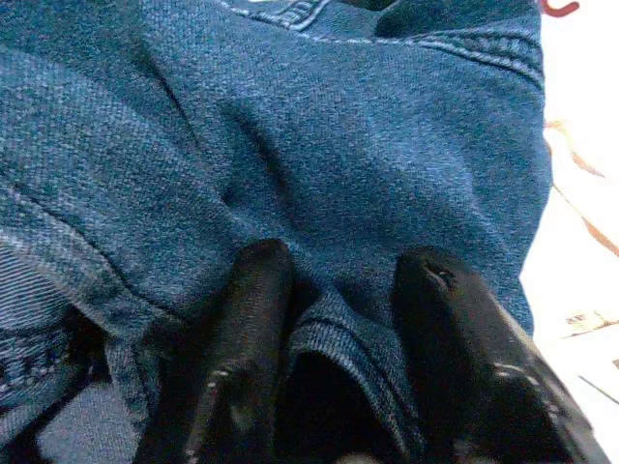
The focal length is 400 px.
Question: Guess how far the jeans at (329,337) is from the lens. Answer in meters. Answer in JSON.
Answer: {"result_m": 0.082}

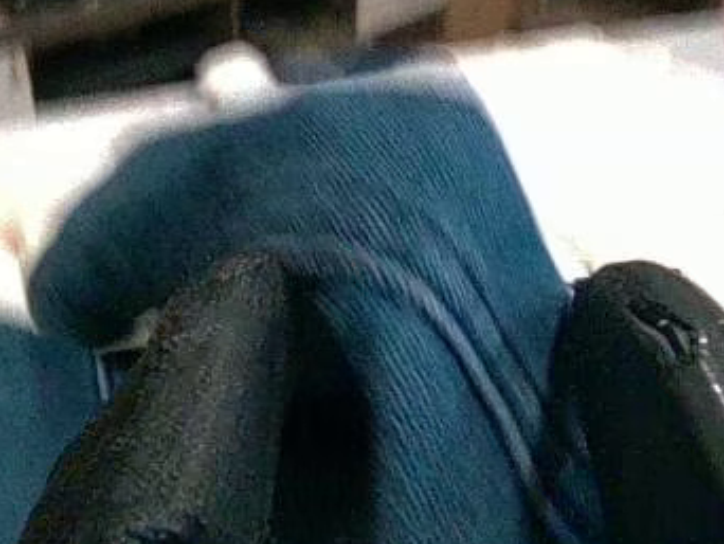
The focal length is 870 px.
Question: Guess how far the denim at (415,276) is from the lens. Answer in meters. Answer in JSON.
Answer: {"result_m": 0.095}

